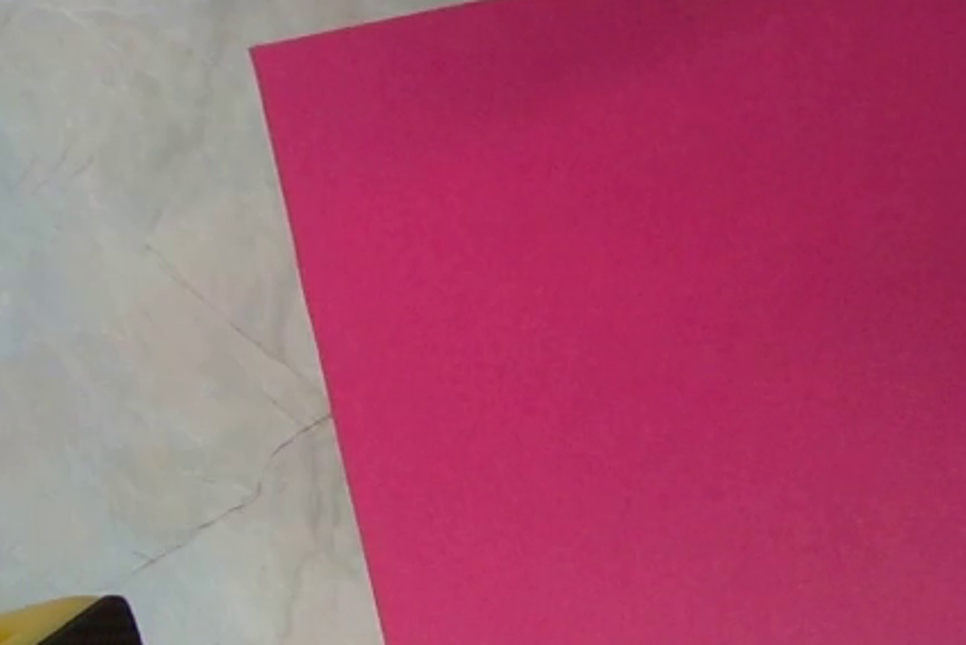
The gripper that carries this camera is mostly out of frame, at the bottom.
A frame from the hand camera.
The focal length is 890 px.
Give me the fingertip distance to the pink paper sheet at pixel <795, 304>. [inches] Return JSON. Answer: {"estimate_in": 2.1}
